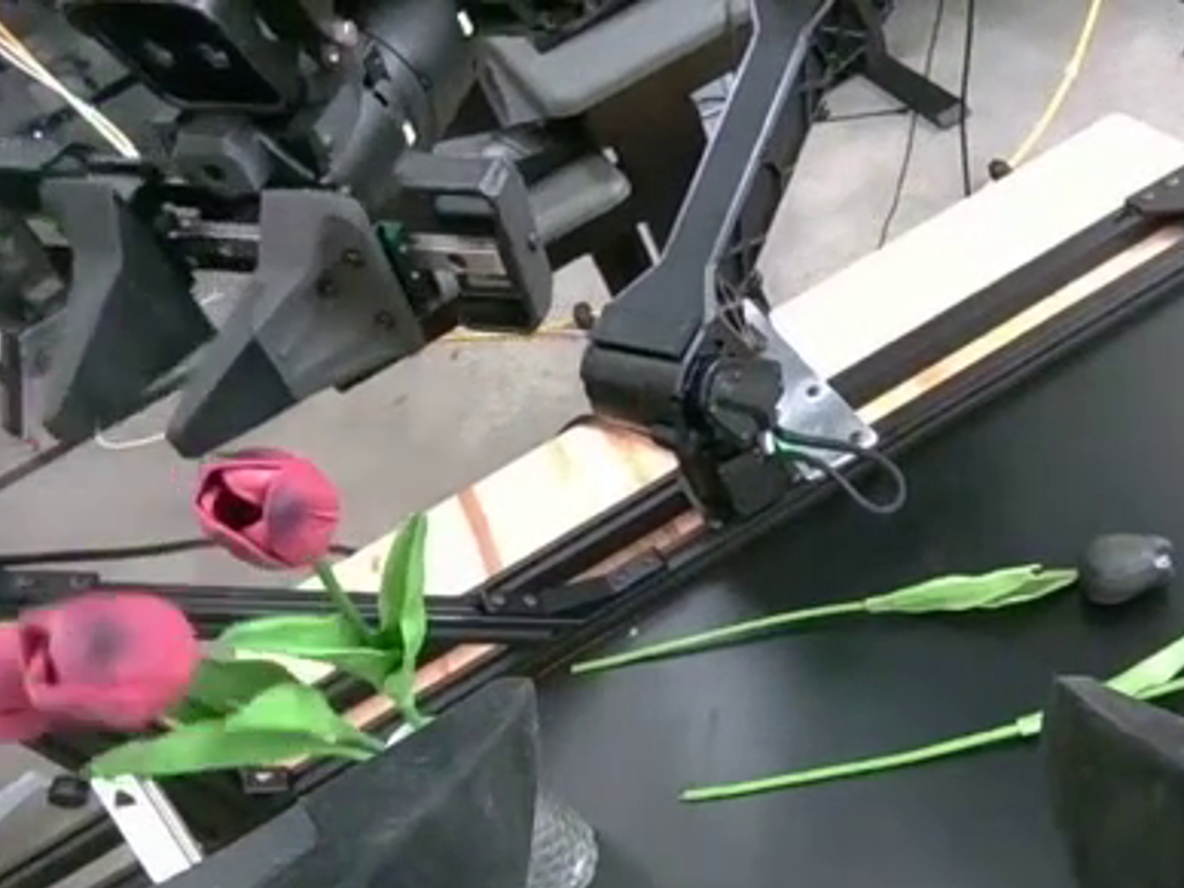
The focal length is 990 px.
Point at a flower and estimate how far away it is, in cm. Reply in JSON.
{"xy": [263, 498], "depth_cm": 26.3}
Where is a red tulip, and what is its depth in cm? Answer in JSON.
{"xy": [108, 642], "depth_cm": 23.8}
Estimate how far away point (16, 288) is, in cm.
293.2
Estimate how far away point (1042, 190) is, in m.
0.722
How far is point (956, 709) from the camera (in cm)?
50.2
